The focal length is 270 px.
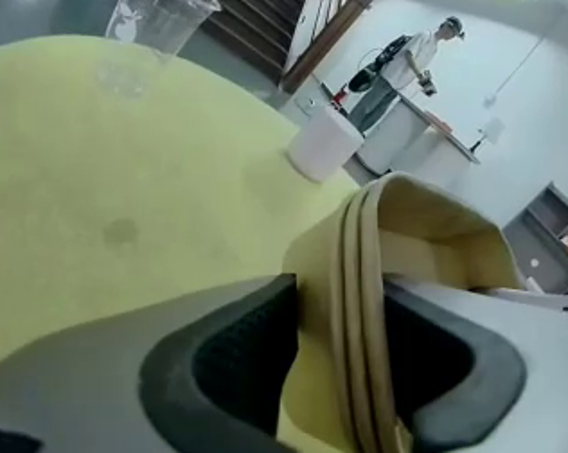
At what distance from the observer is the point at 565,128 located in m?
1.228

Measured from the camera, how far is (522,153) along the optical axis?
1.511m

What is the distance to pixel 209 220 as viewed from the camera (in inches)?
8.64

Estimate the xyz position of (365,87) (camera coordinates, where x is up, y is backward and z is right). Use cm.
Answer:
(133.7, -229.2, 78.8)

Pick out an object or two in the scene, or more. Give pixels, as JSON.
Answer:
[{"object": "clear plastic cup", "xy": [155, 18]}]

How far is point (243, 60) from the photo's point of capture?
2.148m

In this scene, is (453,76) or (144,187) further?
(453,76)

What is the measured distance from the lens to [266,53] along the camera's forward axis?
7.448 feet

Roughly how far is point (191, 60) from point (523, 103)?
8.450ft

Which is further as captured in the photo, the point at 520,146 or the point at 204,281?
the point at 520,146

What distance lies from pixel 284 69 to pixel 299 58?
0.784ft

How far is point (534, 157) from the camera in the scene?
1.427 meters

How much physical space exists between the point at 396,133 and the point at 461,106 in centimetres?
71.2

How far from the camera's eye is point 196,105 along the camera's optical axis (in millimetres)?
311

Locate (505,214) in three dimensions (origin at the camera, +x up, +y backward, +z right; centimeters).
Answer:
(-1.0, -157.8, 156.7)

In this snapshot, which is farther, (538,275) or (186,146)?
(538,275)

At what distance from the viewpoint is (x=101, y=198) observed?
163 millimetres

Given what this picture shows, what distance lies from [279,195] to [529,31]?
2957mm
